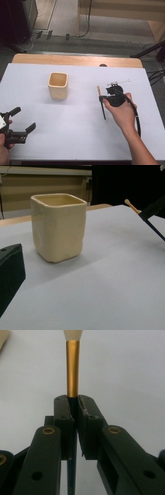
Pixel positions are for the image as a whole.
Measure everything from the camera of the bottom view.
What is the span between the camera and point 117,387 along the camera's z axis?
179 mm

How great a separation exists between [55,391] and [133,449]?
5.54 inches

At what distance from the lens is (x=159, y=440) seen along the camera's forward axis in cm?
16.0

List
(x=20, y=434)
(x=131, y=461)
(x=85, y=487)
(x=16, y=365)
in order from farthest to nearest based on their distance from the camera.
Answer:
(x=16, y=365), (x=20, y=434), (x=85, y=487), (x=131, y=461)

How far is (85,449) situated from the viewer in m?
0.081

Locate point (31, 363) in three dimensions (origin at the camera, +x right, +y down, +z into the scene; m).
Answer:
(-0.071, -0.069, 0.201)

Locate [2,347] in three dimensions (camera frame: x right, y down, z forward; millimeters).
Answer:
(-123, -101, 215)

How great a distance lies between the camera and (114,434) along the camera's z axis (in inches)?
2.88

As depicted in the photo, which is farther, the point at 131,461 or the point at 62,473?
the point at 62,473

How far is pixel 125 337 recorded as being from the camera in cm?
19.6

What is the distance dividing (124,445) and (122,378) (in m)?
0.131

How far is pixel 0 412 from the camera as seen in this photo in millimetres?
186

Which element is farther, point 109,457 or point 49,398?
point 49,398

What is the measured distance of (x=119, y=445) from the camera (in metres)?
0.065

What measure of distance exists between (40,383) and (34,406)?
0.104 feet

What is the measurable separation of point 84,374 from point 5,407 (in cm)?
11.3

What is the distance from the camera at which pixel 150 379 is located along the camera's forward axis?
0.584 ft

